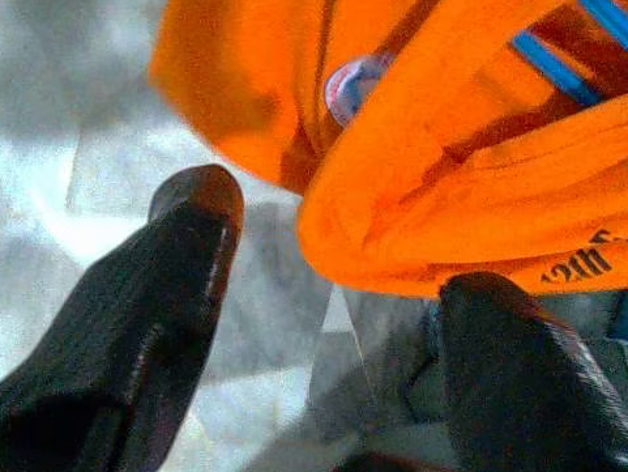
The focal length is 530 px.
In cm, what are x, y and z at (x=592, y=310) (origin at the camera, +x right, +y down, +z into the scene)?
(54.8, 14.7, 103.9)

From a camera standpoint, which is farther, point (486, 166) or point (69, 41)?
point (69, 41)

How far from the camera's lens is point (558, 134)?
187 mm

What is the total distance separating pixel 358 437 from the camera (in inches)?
40.15

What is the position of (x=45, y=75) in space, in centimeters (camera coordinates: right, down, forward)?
(-40.9, -24.4, 79.3)

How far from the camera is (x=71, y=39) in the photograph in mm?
830

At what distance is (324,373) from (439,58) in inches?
35.17

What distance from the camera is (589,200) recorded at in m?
0.193

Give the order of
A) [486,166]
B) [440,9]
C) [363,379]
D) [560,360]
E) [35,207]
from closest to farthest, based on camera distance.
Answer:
[560,360] → [440,9] → [486,166] → [35,207] → [363,379]

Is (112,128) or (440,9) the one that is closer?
(440,9)

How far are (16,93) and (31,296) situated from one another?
29.8 centimetres

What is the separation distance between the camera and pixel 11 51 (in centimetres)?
77.0

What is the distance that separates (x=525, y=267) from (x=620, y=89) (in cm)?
7.8

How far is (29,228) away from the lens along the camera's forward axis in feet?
2.412

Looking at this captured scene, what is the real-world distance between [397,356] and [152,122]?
689mm

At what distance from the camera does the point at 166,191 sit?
0.101 meters

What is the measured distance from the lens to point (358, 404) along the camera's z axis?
1.036 meters

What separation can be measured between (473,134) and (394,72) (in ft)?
0.204

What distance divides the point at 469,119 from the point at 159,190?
14.5 centimetres

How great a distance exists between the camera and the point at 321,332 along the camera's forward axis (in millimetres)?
1016

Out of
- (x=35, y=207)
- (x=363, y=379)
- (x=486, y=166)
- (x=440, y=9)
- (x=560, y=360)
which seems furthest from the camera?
(x=363, y=379)

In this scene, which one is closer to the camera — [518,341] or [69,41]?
[518,341]

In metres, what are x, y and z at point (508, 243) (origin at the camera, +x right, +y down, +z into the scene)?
(0.078, 0.003, 0.211)
